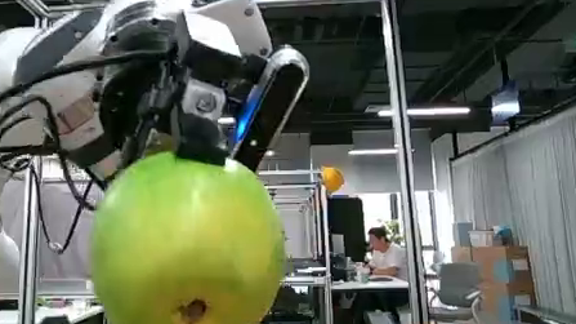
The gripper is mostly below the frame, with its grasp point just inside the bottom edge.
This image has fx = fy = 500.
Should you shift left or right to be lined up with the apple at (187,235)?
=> left
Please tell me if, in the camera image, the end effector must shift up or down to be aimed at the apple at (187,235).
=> up
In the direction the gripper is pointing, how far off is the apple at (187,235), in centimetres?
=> 4.4
